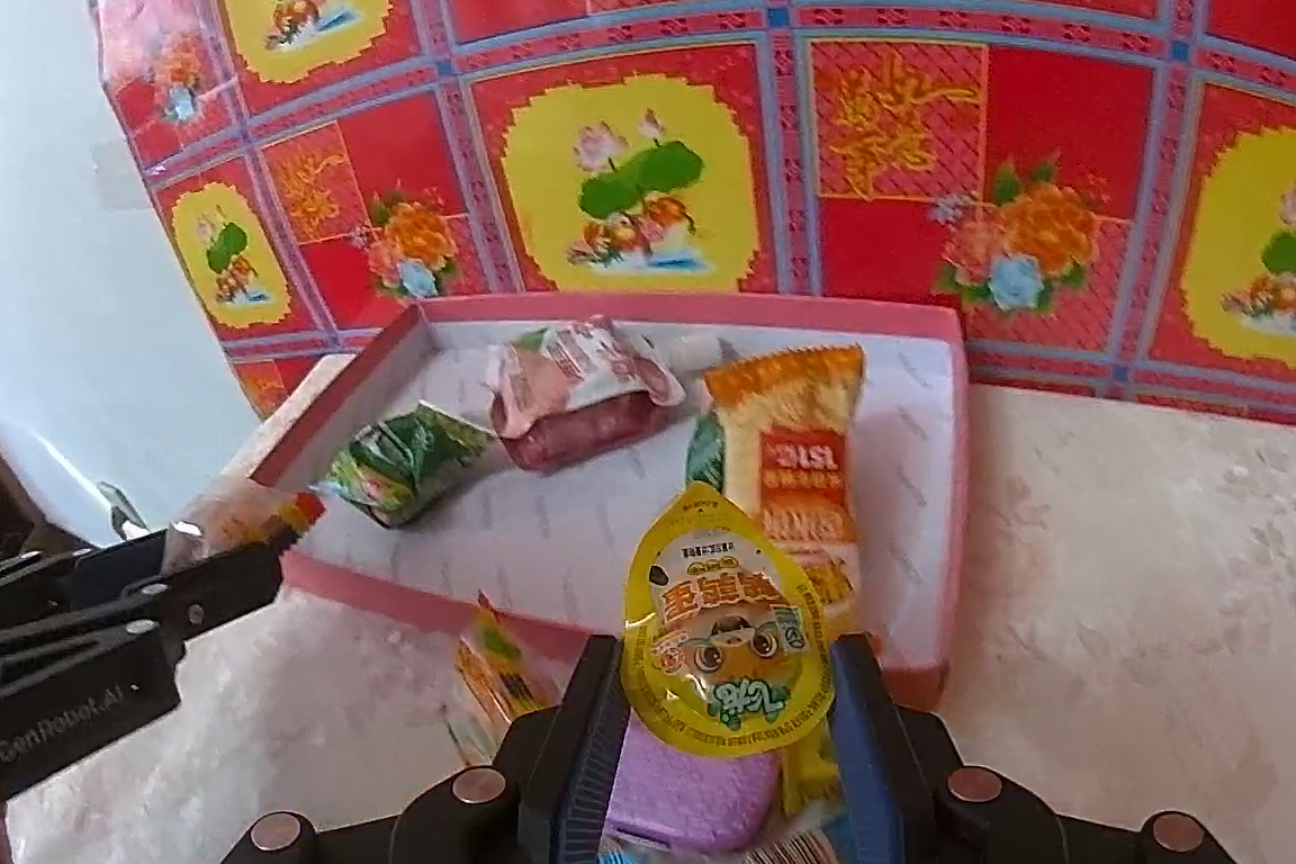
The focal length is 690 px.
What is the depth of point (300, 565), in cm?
21.6
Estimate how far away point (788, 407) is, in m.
0.201
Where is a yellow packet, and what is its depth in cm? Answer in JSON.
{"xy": [727, 653], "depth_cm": 10.6}
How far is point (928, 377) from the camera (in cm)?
28.6
